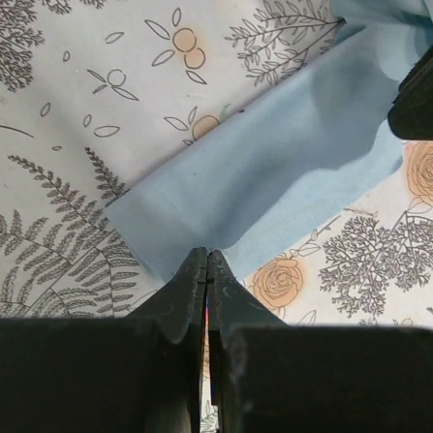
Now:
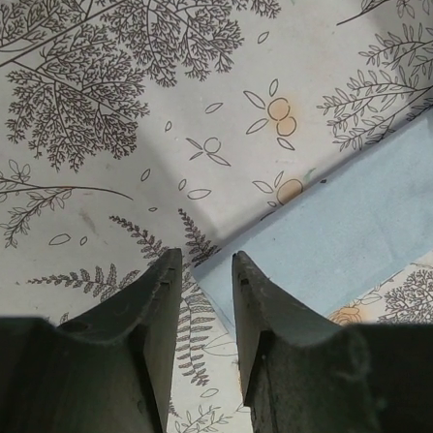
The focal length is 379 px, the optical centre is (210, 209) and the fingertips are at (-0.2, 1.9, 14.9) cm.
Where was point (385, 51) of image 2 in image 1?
out of view
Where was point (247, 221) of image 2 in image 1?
[162, 160]
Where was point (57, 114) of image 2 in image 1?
out of view
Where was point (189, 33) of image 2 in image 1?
out of view
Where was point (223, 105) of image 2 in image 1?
[124, 34]
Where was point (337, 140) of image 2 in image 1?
[251, 74]
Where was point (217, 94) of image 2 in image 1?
[116, 23]
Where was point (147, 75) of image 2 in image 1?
[38, 0]
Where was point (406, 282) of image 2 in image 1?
[344, 230]
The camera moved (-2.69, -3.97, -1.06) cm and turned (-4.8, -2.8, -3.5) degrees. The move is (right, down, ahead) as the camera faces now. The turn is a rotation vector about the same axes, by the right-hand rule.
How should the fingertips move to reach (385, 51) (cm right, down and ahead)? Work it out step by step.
Same point in image 1: out of view, so can't triangulate
Depth by eye ~ 15.9 cm
Right of the camera = (x - centre x) * depth / focal length = (385 - 210) * 15.9 / 379 = 7.3 cm
Down from the camera = (y - centre y) * depth / focal length = (51 - 209) * 15.9 / 379 = -6.6 cm
From the fingertips = (right, down, depth) - fingertips = (7.3, -6.6, 15.9) - (-0.2, 1.9, 14.9) = (7.5, -8.5, 1.0) cm
Between the fingers? no
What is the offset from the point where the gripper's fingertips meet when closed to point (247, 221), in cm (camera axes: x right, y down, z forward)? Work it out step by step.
Same point in image 1: (162, 160)
Lens distortion: small
With the camera's turn undone = (162, 160) rotated by (4.8, 2.8, 3.5) degrees = (184, 125)
Disparity in y = 125 - 221 = -96 px
Pixels from centre = 125 - 209 = -84 px
Depth = (focal length * move down - pixels from centre * move ahead) / disparity = (379 * (-3.97) - (-84) * (-1.06)) / (-96) = (-1504.63 - 89.04) / (-96) = -1593.67 / (-96) = 16.6 cm
Right of the camera = (x - centre x) * depth / focal length = (247 - 210) * 16.6 / 379 = 1.6 cm
Down from the camera = (y - centre y) * depth / focal length = (221 - 209) * 16.6 / 379 = 0.5 cm
From the fingertips = (right, down, depth) - fingertips = (1.6, 0.5, 16.6) - (-0.2, 1.9, 14.9) = (1.8, -1.4, 1.7) cm
Between the fingers? no
